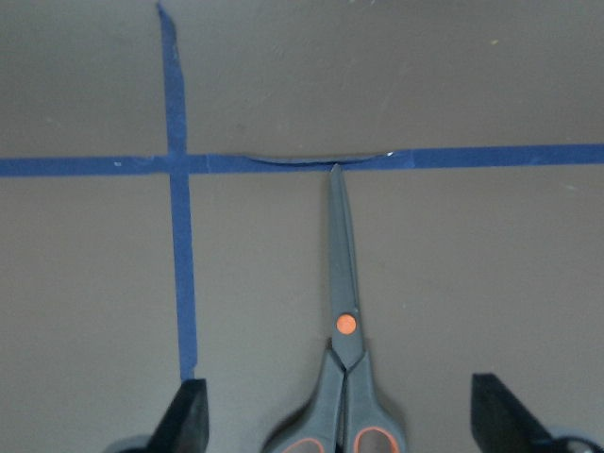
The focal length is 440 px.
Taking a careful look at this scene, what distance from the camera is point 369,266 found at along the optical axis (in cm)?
23.0

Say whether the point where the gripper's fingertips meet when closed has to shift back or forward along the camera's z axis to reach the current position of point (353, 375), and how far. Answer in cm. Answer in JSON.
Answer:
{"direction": "forward", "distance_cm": 6.9}

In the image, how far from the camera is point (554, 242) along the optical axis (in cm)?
22.5

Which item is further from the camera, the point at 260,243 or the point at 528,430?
the point at 260,243

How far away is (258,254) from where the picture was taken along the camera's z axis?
0.756 ft

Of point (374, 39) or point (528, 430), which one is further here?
point (374, 39)

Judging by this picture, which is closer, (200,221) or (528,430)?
(528,430)

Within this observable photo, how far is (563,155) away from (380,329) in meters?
0.129

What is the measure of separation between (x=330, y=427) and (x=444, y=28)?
0.211 metres

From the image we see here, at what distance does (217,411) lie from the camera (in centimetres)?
24.2

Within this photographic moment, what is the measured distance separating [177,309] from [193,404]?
112 millimetres

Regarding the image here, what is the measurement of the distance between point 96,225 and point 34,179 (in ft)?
0.131

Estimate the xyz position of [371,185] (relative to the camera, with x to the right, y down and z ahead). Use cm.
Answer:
(3.5, -2.2, 22.4)

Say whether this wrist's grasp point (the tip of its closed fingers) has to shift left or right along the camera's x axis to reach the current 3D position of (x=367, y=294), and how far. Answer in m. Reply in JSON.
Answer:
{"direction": "right", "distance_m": 0.022}

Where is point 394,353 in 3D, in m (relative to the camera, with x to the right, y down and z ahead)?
(0.049, 0.067, 0.235)

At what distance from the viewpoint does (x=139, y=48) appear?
21.9 cm

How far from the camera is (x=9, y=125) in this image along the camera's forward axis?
22.6cm

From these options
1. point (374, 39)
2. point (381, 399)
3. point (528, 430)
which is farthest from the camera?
point (381, 399)

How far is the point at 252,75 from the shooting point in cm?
21.9

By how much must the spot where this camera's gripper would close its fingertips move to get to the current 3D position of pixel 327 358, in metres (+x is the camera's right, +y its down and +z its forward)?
(0.001, 0.011, 0.072)

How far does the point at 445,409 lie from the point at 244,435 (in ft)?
0.366

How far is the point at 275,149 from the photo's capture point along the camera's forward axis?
0.223m

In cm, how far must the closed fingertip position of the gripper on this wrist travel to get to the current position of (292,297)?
7.7

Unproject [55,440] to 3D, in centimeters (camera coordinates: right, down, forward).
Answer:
(-14.0, 12.0, 24.7)

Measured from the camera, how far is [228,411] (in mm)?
242

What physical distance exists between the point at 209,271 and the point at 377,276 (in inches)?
3.51

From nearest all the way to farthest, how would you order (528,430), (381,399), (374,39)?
(528,430) < (374,39) < (381,399)
